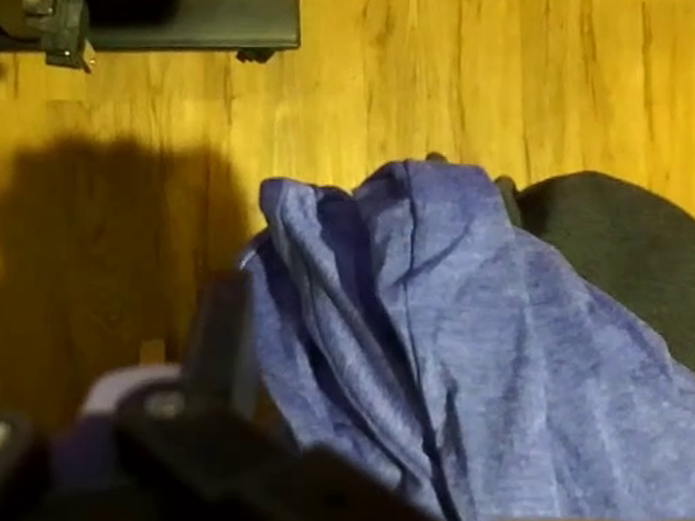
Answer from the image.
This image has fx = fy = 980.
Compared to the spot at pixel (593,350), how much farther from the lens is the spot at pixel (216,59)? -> That's about 94.1 centimeters.
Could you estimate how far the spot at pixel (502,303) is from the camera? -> About 33.3 centimeters from the camera.
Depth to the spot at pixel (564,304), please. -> I'd estimate 35.0 centimeters.
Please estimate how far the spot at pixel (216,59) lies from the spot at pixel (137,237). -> Around 25.6 centimeters.
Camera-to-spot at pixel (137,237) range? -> It's 127.5 centimeters away.
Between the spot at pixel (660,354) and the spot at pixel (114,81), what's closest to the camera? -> The spot at pixel (660,354) is closer.
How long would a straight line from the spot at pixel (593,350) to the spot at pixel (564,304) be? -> Estimated: 2.0 centimeters.
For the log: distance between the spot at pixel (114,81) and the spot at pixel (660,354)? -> The distance is about 102.9 centimeters.
